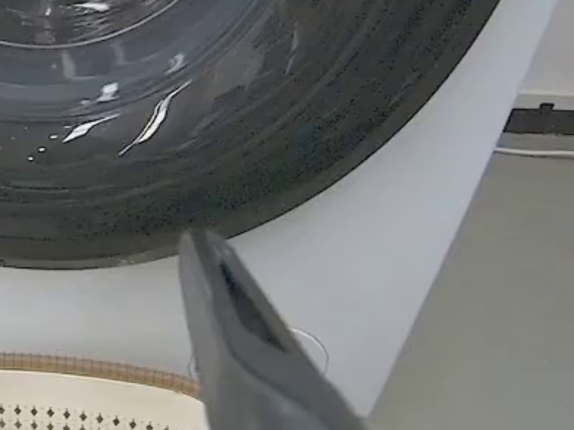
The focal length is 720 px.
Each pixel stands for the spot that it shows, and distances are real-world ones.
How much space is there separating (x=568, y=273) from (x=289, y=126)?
2.068 feet

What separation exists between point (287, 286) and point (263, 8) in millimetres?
220

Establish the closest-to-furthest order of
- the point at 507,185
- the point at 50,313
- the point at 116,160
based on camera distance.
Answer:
the point at 116,160, the point at 50,313, the point at 507,185

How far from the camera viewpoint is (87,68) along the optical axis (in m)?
0.455

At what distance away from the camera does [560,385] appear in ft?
2.680

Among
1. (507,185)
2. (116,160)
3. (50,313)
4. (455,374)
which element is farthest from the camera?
(507,185)

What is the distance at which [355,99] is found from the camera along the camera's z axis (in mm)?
422

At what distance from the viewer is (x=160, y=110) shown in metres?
0.427

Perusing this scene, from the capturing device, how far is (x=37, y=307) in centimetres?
53.8

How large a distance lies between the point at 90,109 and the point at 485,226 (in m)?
0.669

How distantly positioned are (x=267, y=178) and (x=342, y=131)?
0.162 ft

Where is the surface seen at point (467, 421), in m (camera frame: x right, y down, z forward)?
(0.161, 0.196, 0.752)

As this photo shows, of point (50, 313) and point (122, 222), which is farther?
point (50, 313)

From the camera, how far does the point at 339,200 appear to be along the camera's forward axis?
520 millimetres

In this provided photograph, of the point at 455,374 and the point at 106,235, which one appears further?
the point at 455,374

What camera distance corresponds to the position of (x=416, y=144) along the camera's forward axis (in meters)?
0.503

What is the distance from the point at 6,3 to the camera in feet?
1.432

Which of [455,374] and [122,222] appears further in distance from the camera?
[455,374]

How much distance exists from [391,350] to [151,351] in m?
0.193

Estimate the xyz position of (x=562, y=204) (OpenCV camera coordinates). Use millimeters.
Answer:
(342, -13, 1072)

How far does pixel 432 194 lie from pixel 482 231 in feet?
1.590

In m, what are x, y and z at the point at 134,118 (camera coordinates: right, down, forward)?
(-0.090, -0.058, 0.428)

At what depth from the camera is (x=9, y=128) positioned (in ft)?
1.377
